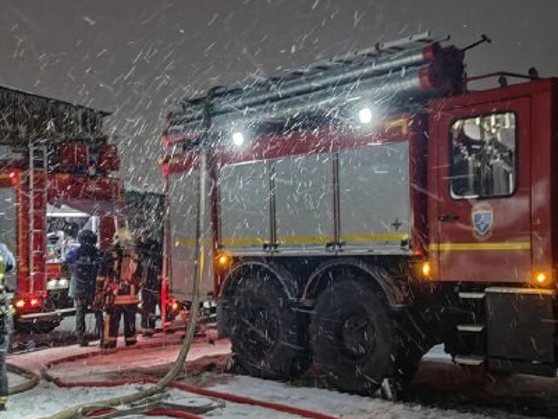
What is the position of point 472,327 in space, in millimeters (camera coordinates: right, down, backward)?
(1612, 995, -7060)

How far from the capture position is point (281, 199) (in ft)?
28.3

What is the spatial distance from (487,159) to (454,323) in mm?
1497

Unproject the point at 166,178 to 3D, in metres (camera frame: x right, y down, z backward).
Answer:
(-1.39, -0.38, -10.12)

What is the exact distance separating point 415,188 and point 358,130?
82 centimetres

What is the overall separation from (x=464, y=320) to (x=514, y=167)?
4.70 feet

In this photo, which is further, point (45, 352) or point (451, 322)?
point (45, 352)

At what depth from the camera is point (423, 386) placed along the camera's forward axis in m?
8.69

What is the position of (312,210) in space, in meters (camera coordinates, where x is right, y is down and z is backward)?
(0.33, 0.02, -8.31)

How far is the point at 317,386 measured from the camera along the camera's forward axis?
8598 millimetres

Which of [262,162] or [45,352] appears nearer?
[262,162]

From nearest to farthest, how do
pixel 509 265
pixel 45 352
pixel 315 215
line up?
1. pixel 509 265
2. pixel 315 215
3. pixel 45 352

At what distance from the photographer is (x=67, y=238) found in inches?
494

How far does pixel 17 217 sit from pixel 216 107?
404cm

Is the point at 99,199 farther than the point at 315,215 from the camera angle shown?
Yes

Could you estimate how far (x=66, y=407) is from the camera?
23.7 feet

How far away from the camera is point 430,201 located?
7.51 m

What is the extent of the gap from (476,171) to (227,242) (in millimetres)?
3105

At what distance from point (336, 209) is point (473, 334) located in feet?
5.93

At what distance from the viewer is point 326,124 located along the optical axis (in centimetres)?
828

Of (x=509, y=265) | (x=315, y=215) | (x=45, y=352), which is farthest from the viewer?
(x=45, y=352)

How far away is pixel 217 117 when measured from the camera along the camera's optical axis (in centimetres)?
926

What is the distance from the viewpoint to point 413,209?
7.57m
